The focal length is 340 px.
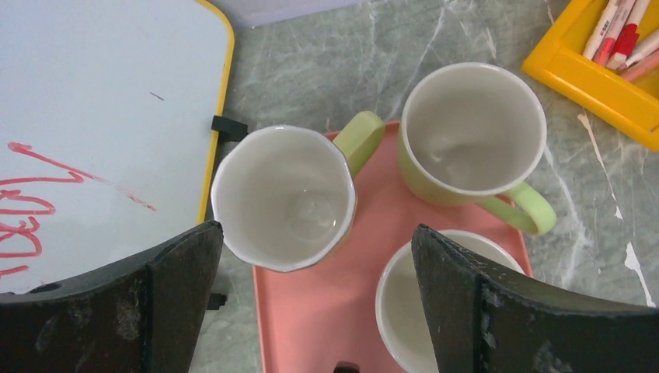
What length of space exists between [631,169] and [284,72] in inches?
12.48

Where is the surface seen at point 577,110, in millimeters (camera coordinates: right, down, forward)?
(218, -68, 291)

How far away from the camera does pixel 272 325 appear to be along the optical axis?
0.929 feet

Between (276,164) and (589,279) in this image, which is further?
(589,279)

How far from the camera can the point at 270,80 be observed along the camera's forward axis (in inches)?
13.07

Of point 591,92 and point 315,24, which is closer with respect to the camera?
point 591,92

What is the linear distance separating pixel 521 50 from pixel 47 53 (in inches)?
14.75

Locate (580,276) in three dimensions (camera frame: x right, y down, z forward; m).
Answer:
(0.201, 0.070, 0.265)

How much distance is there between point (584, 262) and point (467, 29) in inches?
9.01

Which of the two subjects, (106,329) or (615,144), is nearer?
(106,329)

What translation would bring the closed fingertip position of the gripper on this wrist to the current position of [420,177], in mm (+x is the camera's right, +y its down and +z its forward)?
(61, -24, 54)

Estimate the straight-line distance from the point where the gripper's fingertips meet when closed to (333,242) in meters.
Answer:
0.033

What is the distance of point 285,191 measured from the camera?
26.7 centimetres

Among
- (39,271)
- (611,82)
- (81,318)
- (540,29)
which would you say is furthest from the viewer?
(540,29)

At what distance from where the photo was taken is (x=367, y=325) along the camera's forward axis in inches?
10.79

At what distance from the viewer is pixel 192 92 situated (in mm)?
289

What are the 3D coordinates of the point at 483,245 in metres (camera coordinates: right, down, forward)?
(0.084, 0.031, 0.181)

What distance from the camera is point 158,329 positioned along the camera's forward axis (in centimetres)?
9.5

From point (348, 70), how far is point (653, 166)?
271mm

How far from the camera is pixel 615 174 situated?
0.907ft

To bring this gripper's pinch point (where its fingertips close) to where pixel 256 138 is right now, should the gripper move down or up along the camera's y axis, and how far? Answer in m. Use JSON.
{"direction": "up", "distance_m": 0.047}

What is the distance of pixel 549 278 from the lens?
267 mm

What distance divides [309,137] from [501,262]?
12.6cm

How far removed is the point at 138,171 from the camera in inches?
9.95

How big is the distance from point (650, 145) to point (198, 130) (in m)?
0.360

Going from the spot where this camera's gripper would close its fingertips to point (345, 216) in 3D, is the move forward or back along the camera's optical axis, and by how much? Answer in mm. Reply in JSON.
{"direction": "forward", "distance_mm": 33}

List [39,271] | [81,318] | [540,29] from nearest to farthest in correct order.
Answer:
1. [81,318]
2. [39,271]
3. [540,29]
